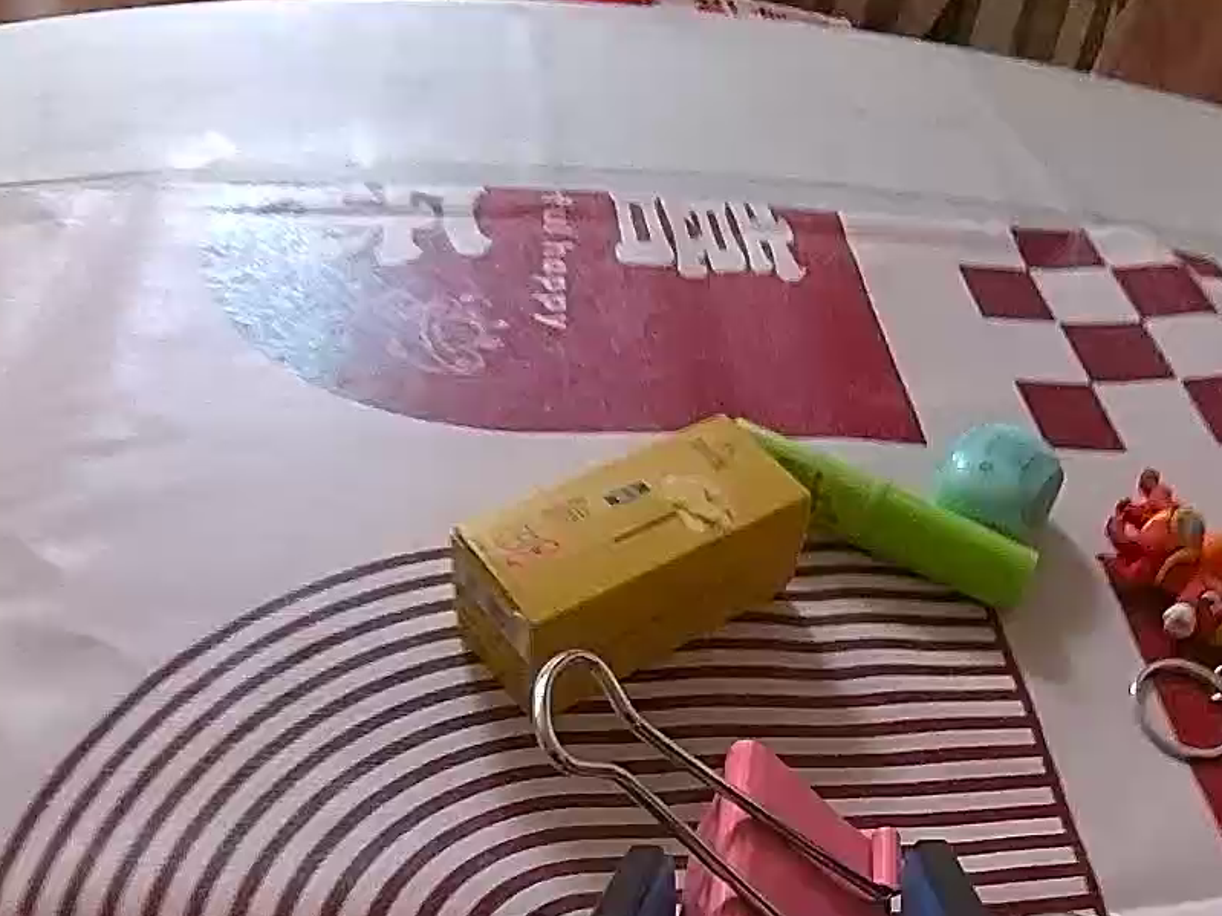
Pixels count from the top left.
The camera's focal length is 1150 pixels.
Prompt: Teleop here, how wide is the yellow box so I can set the jaws, in inches? Format: JSON
Response: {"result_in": 1.6}

Prompt: Work out which of the green tube and the yellow box is closer to the camera. Format: JSON
Response: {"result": "yellow box"}

Prompt: how long is the yellow box actually, not in the image
(in inches) Format: JSON
Response: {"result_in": 3.0}

